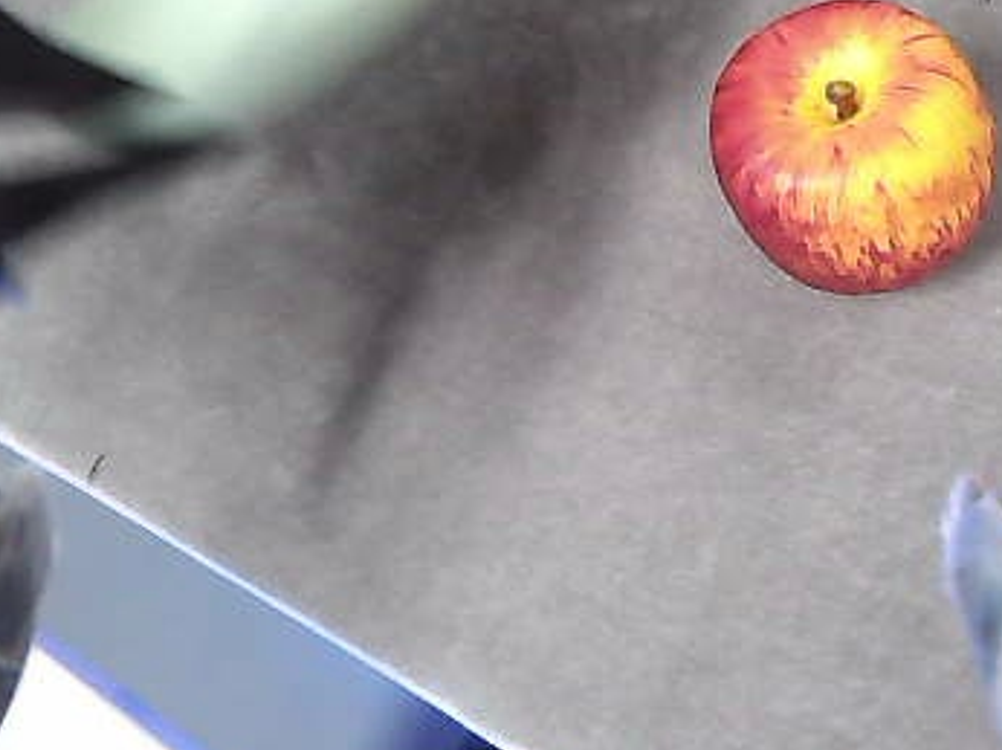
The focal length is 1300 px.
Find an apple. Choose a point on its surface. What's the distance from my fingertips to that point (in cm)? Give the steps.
Where the fingertips would meet: pixel (508, 513), depth ≈ 13.4 cm
Apple: pixel (849, 108), depth ≈ 32.4 cm
Forward = object depth - fingertip depth = 32.4 - 13.4 = 19.0 cm
Right of the fingertips ≈ 8.4 cm
Down from the fingertips ≈ -6.4 cm
Total distance = √(forward² + right² + down²) = √(19.0² + 8.4² + (-6.4)²) = 21.7 cm
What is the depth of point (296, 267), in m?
0.454
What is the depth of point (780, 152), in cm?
32.2
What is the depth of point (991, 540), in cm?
12.4
